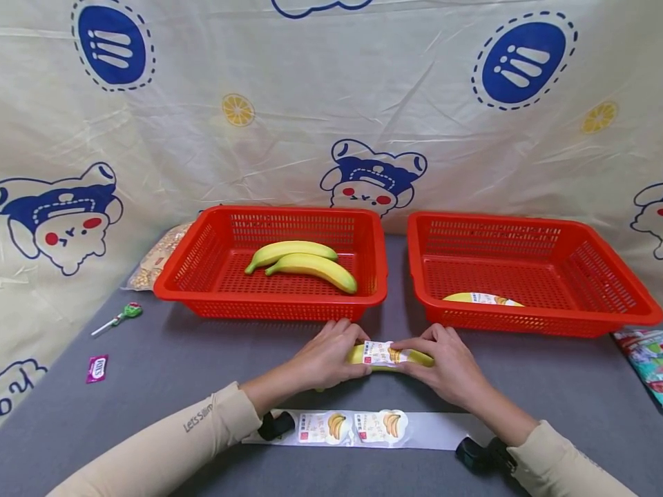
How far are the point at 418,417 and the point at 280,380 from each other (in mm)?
205

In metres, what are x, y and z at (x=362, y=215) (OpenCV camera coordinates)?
(0.063, -0.074, 0.674)

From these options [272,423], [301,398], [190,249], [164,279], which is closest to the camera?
[272,423]

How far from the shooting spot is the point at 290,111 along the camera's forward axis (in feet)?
1.910

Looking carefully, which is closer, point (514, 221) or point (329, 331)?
point (329, 331)

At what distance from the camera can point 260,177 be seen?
2.309ft

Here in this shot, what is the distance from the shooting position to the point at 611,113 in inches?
22.19

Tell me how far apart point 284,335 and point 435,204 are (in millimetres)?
410

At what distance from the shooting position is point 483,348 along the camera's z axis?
519mm

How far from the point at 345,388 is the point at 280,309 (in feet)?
0.516

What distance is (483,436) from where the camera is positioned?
42.7 centimetres

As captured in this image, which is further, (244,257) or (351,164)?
(244,257)

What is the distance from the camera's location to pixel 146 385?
492 millimetres

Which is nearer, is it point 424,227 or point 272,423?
point 272,423

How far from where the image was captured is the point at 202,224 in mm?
641

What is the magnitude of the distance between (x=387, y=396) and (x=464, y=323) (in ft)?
0.572

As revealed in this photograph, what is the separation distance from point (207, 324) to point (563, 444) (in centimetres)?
51.5

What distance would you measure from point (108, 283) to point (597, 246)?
90.4cm

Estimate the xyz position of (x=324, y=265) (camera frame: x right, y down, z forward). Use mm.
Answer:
(-13, 35, 633)

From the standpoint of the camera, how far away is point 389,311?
1.970 ft

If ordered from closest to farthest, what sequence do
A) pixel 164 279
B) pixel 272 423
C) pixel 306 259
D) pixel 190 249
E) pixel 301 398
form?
pixel 272 423
pixel 301 398
pixel 164 279
pixel 190 249
pixel 306 259

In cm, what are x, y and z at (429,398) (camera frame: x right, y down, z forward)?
(13.7, 23.2, 46.6)

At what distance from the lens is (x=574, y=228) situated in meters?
0.642
